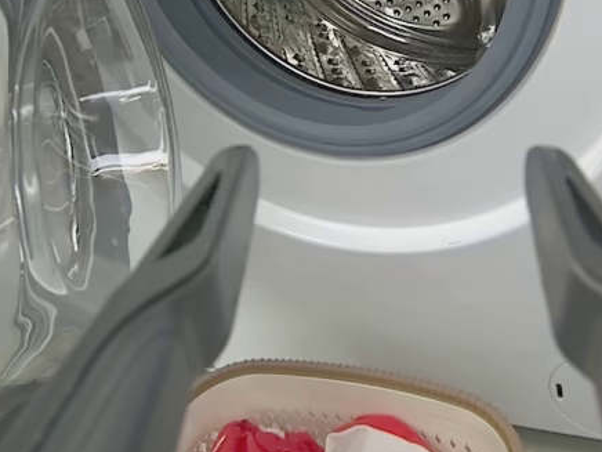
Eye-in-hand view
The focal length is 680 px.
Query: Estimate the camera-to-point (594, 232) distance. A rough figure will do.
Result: 9 cm
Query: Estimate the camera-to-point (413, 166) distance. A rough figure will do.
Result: 51 cm
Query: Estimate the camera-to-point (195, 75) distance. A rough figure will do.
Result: 56 cm
